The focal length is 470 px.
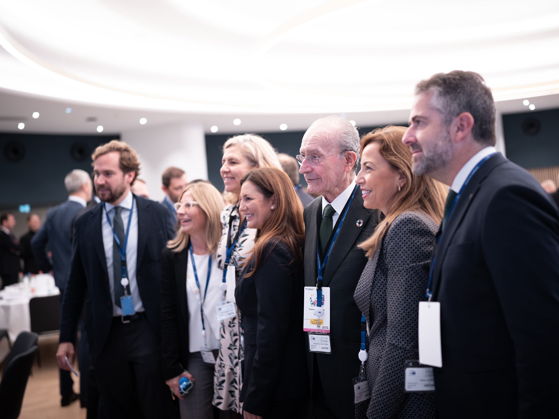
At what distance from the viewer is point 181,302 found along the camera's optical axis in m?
2.67

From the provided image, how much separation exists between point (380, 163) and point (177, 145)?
901 centimetres

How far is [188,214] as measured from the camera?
278 cm

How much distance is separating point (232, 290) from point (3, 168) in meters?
9.81

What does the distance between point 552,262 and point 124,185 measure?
2.51 metres

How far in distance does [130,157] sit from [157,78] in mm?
5486

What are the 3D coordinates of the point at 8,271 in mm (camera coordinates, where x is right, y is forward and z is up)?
(-4880, 8936, -1117)

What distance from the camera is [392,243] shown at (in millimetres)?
1536

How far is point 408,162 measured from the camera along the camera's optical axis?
1701 mm

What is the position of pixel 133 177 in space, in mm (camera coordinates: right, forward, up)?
(-930, 3086, 209)

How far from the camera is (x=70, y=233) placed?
4.41 m

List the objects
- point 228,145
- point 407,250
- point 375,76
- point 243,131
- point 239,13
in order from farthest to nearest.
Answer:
1. point 243,131
2. point 375,76
3. point 239,13
4. point 228,145
5. point 407,250

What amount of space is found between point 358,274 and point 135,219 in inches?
65.6

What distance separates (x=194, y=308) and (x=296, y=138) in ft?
33.9

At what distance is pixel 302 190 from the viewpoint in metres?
3.79

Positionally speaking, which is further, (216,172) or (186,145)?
(216,172)

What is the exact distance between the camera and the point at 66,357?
9.65 ft

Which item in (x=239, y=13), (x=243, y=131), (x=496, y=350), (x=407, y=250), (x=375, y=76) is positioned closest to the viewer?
(x=496, y=350)

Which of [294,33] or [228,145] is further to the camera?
[294,33]

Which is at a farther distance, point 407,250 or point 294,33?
point 294,33

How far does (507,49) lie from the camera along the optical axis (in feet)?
26.3

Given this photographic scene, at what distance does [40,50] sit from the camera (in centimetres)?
654

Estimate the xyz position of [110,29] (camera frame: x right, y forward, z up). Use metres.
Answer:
(-2.19, 6.25, 2.34)
